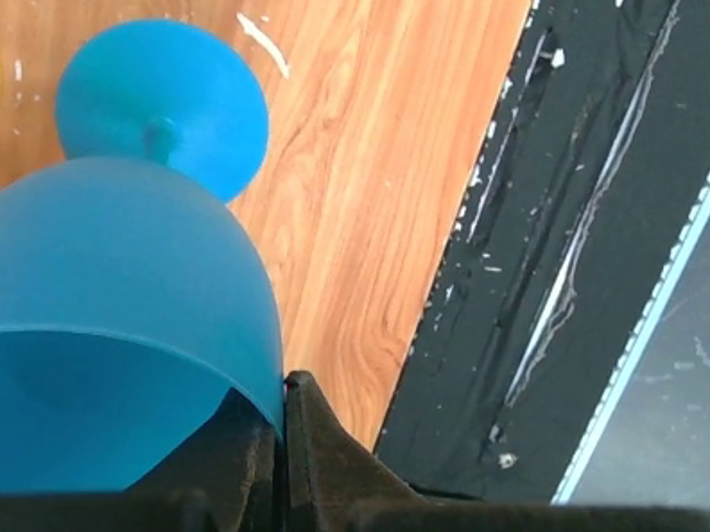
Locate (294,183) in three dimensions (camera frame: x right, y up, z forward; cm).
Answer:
(-2.9, 3.9, 33.2)

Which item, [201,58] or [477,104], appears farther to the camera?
[477,104]

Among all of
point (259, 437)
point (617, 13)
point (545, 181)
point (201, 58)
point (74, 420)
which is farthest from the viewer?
point (545, 181)

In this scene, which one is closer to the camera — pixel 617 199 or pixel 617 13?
pixel 617 13

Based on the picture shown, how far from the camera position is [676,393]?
41.6cm

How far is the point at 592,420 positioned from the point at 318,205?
20.7 cm

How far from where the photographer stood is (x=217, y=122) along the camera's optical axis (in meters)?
0.24

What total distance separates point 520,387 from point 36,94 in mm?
287

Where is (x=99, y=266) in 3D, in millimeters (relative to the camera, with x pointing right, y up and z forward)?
(-40, 0, 106)

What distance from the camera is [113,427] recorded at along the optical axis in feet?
0.50

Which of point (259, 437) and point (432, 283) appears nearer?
point (259, 437)

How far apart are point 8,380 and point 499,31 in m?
0.26

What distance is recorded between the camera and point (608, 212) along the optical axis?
1.199ft

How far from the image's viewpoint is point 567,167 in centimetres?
35.4

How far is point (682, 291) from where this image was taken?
39.0 cm

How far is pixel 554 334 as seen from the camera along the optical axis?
387mm

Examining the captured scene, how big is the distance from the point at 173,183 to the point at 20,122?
0.20m

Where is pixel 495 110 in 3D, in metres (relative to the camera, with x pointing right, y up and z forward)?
(0.065, 0.073, 0.339)

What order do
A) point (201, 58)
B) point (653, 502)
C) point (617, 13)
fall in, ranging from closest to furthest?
point (201, 58) < point (617, 13) < point (653, 502)

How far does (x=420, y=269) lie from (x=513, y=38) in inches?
4.57

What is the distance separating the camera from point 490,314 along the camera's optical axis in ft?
1.24

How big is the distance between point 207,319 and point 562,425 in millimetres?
342

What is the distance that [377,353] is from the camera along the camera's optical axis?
375 millimetres
